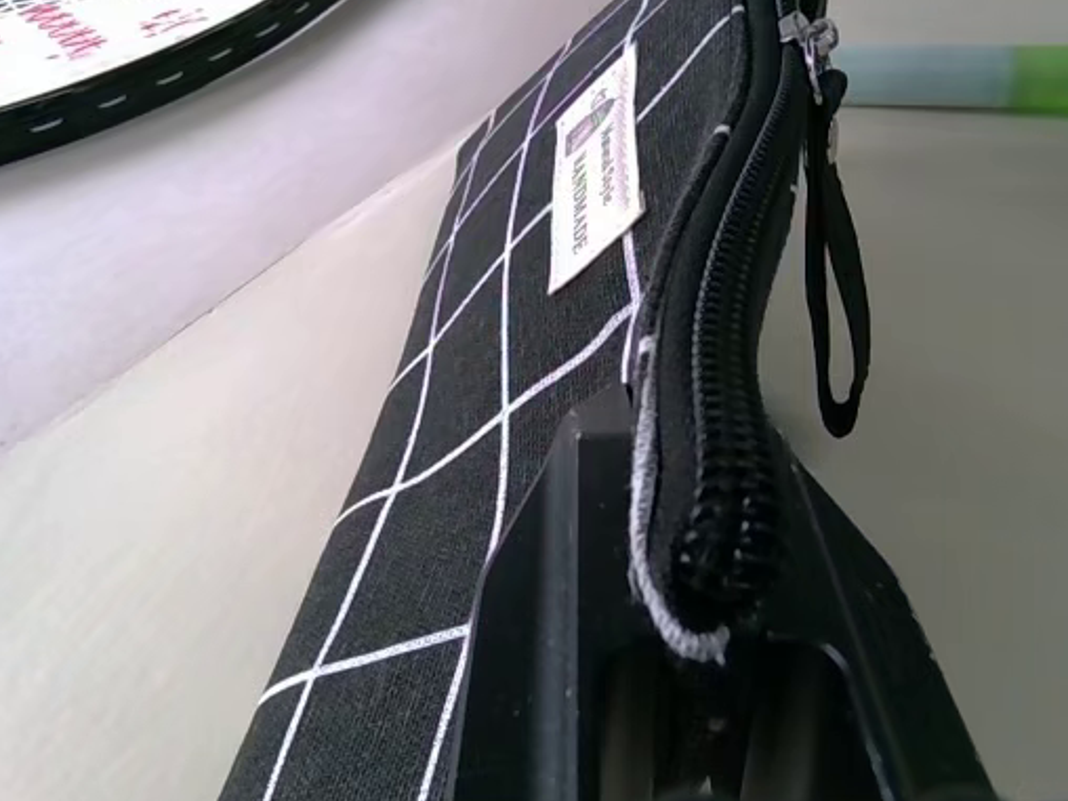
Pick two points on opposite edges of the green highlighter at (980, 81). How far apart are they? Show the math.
True size: about 2.0 cm
Endpoints: (980, 47), (980, 108)
Apparent size = 108 - 47 = 61 px
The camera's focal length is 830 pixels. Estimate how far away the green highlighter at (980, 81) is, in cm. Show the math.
Depth = focal length * true size / apparent size = 830 * 2.0 / 61 = 27.2 cm
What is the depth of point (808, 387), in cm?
18.0
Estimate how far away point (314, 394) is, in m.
0.189
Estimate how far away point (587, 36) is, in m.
0.187
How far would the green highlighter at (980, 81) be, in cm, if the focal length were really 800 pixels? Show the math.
Depth = focal length * true size / apparent size = 800 * 2.0 / 61 = 26.2 cm
